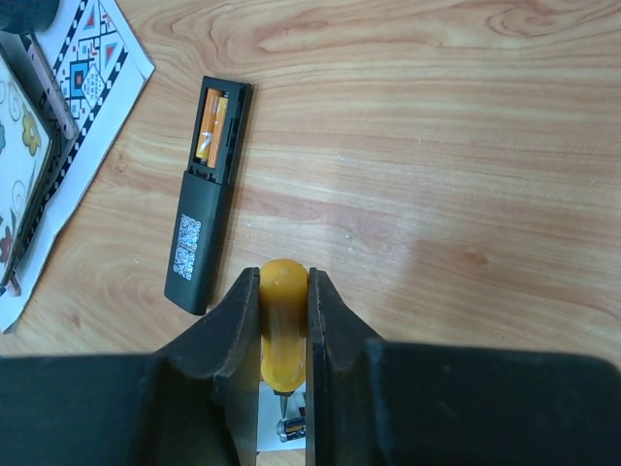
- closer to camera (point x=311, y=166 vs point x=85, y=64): point x=311, y=166
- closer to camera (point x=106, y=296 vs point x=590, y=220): point x=590, y=220
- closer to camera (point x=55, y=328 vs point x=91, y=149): point x=91, y=149
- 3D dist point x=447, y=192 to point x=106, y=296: 303 millimetres
